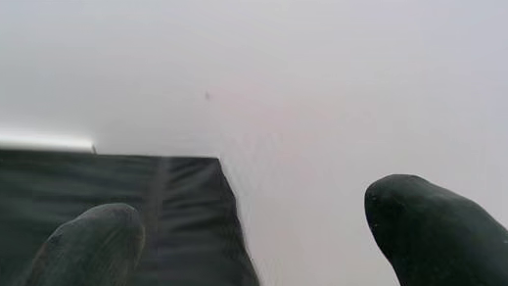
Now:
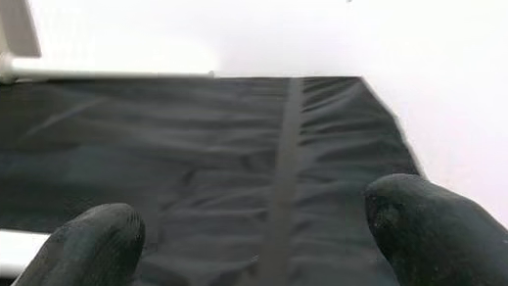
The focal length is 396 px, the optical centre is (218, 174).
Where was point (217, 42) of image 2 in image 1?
[98, 123]
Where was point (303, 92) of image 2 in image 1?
[170, 171]
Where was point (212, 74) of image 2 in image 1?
[93, 150]
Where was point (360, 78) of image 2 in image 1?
[217, 159]
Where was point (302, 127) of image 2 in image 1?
[162, 204]
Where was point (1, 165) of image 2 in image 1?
out of view
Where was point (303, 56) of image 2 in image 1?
[172, 139]
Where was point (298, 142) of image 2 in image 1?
[156, 217]
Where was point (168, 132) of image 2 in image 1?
[48, 207]
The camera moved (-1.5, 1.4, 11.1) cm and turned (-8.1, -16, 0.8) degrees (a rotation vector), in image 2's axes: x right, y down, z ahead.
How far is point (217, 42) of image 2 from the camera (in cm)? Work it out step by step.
Same point in image 1: (98, 123)
Lens distortion: small
Without the rotation = (98, 123) rotated by (8.1, 16, -0.8) degrees = (209, 69)
Disparity in y = 69 - 42 = 27 px
Pixels from centre = 69 - 174 = -105 px
Depth = (focal length · move down - pixels from centre · move ahead) / disparity = (396 · 1.4 - (-105) · 11.1) / 27 = (554.4 - (-1165.5)) / 27 = 1719.9 / 27 = 63.7 cm
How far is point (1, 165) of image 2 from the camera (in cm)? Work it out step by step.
Same point in image 1: out of view, so can't triangulate
Depth ≈ 31.5 cm
